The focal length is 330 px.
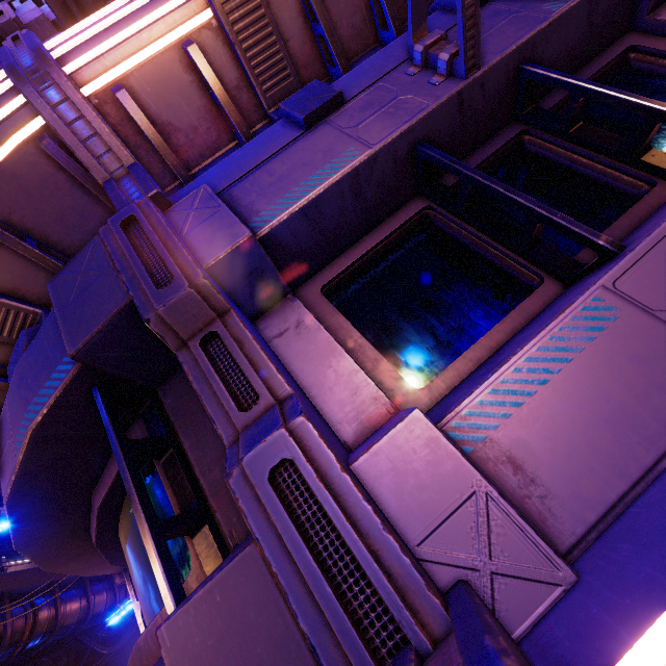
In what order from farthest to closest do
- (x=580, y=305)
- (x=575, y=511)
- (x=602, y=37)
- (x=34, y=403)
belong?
(x=602, y=37) > (x=34, y=403) > (x=580, y=305) > (x=575, y=511)

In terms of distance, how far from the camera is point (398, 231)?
112 inches

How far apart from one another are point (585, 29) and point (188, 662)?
498 centimetres

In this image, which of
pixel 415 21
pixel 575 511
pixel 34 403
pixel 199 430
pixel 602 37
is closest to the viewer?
pixel 575 511

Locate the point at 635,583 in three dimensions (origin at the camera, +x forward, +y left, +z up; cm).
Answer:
(87, -79, -66)

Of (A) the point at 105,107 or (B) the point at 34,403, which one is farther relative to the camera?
(A) the point at 105,107

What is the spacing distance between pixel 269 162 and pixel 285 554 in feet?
8.70

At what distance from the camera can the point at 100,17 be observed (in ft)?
8.49

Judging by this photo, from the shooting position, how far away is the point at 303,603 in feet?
3.61

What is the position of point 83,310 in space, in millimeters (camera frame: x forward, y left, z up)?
(2070, 1549, 139)

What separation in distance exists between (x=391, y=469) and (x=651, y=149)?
3.06 metres

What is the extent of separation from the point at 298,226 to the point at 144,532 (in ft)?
6.89

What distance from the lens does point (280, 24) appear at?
2.94 meters

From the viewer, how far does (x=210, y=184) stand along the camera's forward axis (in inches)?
107

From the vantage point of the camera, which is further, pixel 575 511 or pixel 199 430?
pixel 199 430

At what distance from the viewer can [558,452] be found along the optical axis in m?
1.37

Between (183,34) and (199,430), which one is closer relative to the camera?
(199,430)

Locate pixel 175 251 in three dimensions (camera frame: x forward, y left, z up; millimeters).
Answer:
(2020, 956, 495)

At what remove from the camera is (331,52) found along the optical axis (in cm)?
307

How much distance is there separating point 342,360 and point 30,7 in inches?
371

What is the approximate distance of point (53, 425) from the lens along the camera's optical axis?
2.30m

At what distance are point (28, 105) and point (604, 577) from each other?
4.16 meters

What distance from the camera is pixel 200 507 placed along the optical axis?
6.71 feet
